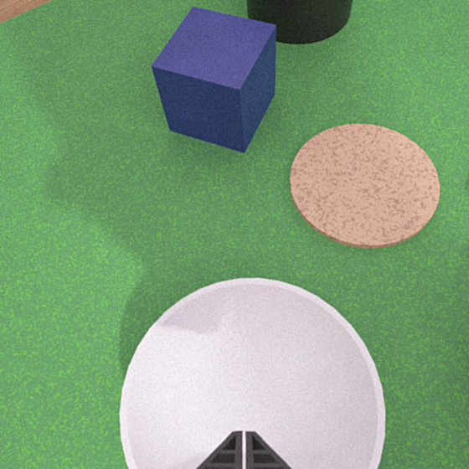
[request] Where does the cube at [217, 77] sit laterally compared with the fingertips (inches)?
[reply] For the cube at [217, 77]: 0.6 inches to the left.
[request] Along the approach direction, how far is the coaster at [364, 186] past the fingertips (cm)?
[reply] 11.8 centimetres in the pointing direction.
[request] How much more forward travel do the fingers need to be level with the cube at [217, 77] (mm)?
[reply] 95 millimetres more.
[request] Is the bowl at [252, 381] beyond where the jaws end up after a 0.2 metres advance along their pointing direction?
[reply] no
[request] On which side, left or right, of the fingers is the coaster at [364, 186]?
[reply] Pretty sure it's right.
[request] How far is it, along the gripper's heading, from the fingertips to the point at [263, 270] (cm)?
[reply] Around 10.1 centimetres forward.
